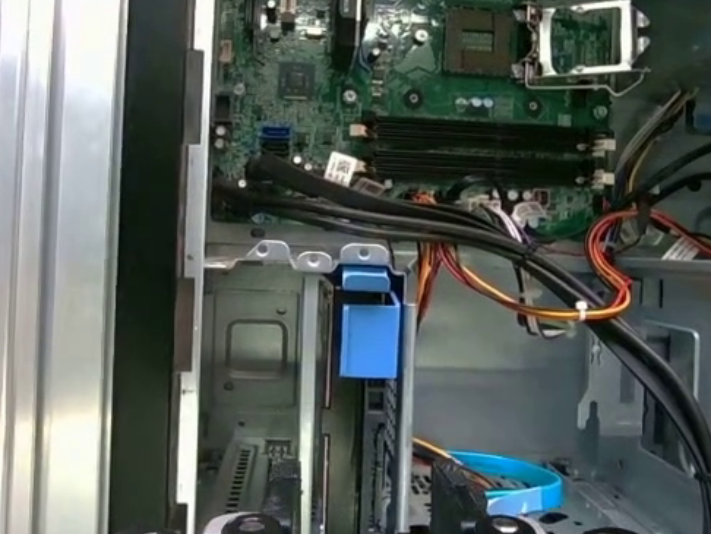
Does point (6, 299) lie beyond 0.2 m of the camera? (yes/no) Answer: yes
Work out how far point (515, 63) is from point (487, 133). In meters, please. No need to be exact. Answer: 0.05 m
Depth to point (359, 363), please. In meters, please. No need to be exact. Answer: 0.21 m
Would you say point (275, 397) is behind point (145, 160), depth-wise, from the camera's view? (yes/no) Answer: yes
What's the length of the vector from point (6, 299) to point (145, 160), in meters? No need to be exact. Answer: 0.21 m
